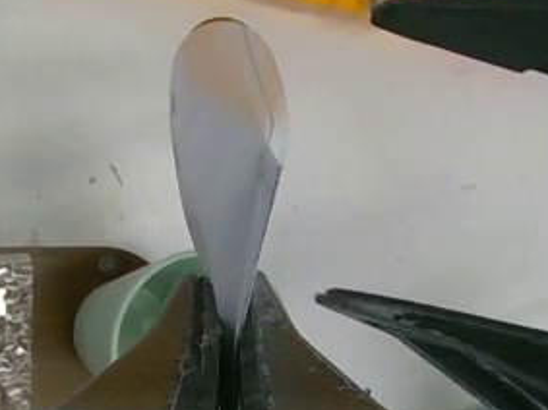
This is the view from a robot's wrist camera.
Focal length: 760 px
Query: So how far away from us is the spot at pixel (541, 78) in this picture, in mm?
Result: 670 millimeters
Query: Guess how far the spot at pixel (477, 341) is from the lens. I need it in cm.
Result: 18.9 centimeters
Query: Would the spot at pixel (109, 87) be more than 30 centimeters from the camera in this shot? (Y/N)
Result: Y
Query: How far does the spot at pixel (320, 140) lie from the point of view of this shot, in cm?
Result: 55.7 centimeters
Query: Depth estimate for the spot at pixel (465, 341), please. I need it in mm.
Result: 190 millimeters
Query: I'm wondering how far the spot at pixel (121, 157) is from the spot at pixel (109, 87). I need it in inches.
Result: 1.8 inches
